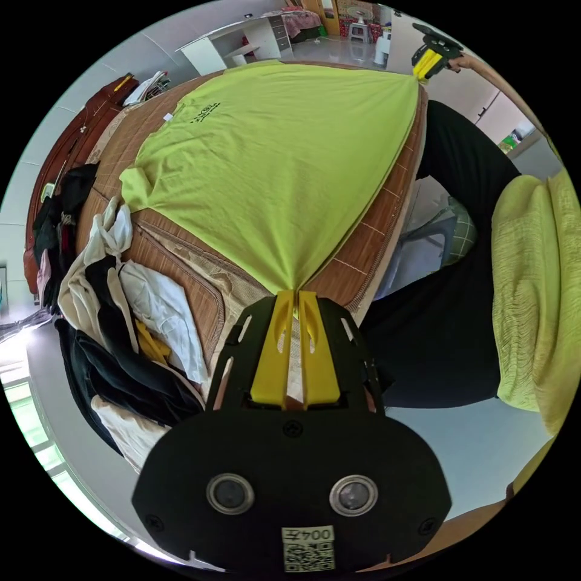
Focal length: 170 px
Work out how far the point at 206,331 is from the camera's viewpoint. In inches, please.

12

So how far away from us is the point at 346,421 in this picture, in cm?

5

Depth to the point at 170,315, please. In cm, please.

32

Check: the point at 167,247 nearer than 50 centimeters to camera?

Yep

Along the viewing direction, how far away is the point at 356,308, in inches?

10

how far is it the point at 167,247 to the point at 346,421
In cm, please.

45

